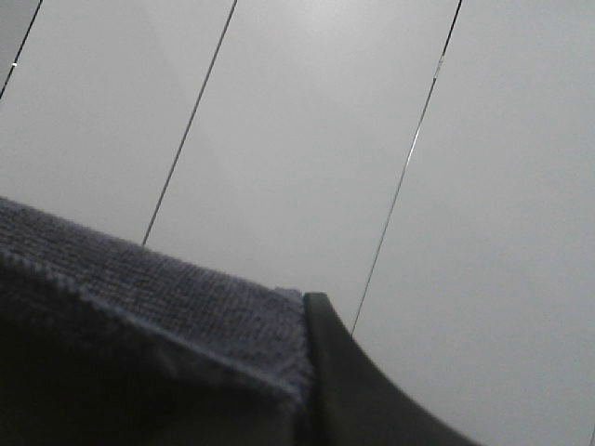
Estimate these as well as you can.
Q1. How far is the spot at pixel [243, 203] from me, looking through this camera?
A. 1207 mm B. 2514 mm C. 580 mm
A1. C

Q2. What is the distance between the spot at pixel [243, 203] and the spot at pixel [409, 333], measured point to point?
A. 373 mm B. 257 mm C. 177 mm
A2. B

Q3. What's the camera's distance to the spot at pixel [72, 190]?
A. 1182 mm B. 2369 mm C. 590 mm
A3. C

